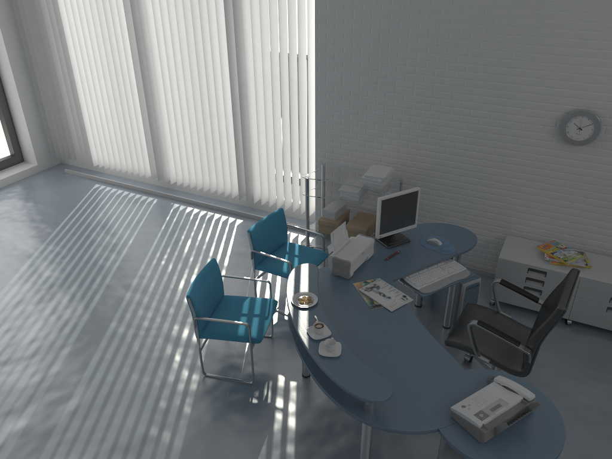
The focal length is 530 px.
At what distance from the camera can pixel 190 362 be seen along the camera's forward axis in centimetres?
400

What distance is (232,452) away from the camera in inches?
130

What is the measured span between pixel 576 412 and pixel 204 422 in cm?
248

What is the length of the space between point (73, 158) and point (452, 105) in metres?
5.16

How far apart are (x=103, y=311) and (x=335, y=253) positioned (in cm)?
221

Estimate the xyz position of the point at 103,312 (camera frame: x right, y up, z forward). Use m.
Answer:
(-1.74, -0.71, 4.54)

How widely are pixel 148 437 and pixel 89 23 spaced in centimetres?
472

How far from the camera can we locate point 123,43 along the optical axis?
5862 mm

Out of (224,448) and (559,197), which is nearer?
(224,448)

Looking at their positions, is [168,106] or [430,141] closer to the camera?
[430,141]

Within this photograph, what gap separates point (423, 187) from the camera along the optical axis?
4905 mm

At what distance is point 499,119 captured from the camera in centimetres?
433

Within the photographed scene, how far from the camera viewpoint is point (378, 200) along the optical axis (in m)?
3.76

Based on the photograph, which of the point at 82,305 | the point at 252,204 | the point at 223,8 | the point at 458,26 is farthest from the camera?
the point at 252,204

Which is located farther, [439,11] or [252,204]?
[252,204]

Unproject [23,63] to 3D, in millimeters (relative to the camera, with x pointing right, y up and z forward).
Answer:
(-3595, 2119, 6748)

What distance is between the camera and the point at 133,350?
162 inches

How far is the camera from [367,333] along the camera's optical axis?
311cm

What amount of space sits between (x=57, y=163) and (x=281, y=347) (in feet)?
16.7

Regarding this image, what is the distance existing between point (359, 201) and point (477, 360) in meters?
1.72

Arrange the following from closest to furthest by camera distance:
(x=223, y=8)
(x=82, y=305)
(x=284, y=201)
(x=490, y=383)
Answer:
(x=490, y=383)
(x=82, y=305)
(x=223, y=8)
(x=284, y=201)

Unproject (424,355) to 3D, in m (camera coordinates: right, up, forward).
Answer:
(0.66, -0.70, 2.95)

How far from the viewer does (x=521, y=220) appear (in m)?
4.61
